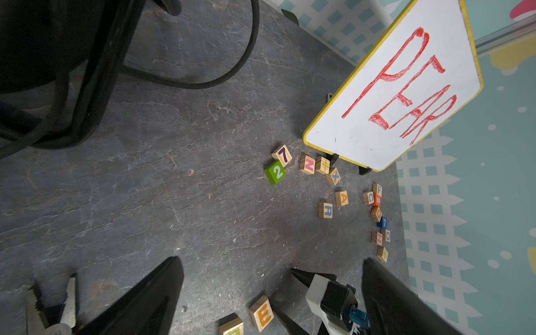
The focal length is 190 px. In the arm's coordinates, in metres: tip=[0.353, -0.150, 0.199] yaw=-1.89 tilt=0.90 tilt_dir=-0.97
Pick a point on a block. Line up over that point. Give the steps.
Block: pixel (341, 198)
Spot straight below the gripper: (181, 230)
Offset right in the picture ≈ 0.335 m
Offset up in the picture ≈ 0.042 m
Picture right, in the arm's axes = (cos(yaw), sin(yaw)) = (cos(-1.89), sin(-1.89)) = (-0.314, -0.949)
Picture up, in the arm's axes = (-sin(yaw), cos(yaw)) = (0.949, -0.314)
Move = offset right * picture right + offset up * picture up = 0.335 * (-0.314, -0.949) + 0.042 * (0.949, -0.314) = (-0.065, -0.331) m
Target = tip + move = (0.353, -0.150) + (-0.065, -0.331) = (0.288, -0.481) m
Distance to move = sqrt((-0.065)^2 + (-0.331)^2) = 0.337 m
Lined up to begin with (within 0.02 m)? 0.337 >= 0.02, so no
